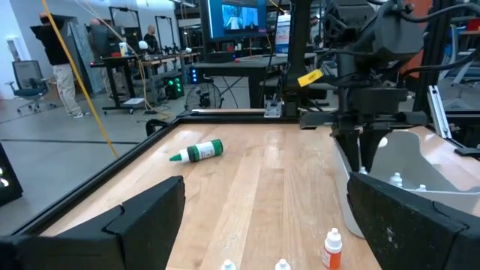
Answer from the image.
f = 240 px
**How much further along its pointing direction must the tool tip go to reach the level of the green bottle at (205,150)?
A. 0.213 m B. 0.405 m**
B. 0.405 m

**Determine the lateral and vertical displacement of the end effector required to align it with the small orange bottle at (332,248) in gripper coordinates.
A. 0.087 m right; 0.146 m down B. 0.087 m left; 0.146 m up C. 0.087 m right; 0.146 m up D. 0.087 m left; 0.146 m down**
A. 0.087 m right; 0.146 m down

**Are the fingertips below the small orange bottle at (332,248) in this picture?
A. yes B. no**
B. no

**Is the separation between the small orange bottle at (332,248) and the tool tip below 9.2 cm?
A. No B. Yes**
A. No

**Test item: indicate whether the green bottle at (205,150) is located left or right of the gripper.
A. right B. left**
B. left

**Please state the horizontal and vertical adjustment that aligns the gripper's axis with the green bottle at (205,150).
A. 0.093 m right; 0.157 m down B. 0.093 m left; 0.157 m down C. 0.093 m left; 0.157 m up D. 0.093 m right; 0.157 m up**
B. 0.093 m left; 0.157 m down

